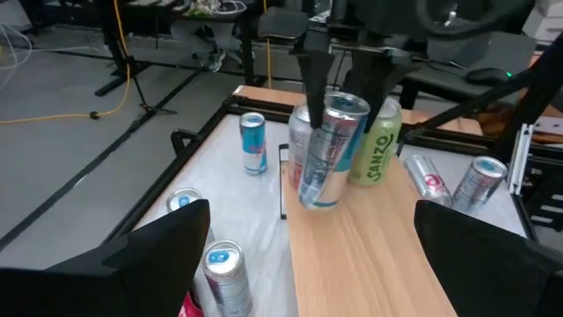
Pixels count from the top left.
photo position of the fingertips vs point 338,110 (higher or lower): Lower
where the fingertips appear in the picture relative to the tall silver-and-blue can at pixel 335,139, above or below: Below
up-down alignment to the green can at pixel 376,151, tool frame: Down: 5.9 cm
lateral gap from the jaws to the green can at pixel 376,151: Right: 10.9 cm
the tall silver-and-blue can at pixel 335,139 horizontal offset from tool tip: Right: 4.1 cm
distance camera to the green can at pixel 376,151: 37.2 cm
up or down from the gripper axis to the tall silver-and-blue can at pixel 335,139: Down
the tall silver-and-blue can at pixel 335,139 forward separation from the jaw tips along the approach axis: 18.0 cm
